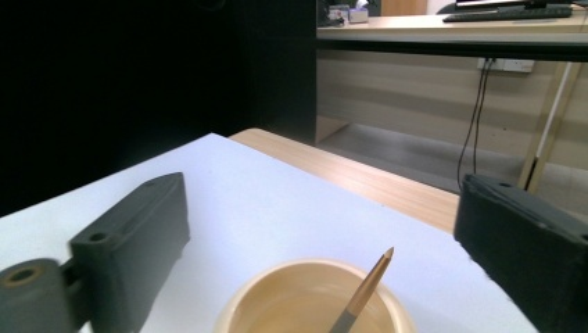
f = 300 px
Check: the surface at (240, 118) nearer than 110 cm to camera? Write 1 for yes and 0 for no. 0
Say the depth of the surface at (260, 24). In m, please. 1.367 m
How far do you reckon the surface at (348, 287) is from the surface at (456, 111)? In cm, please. 134.9 cm
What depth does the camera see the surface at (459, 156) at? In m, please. 1.519 m
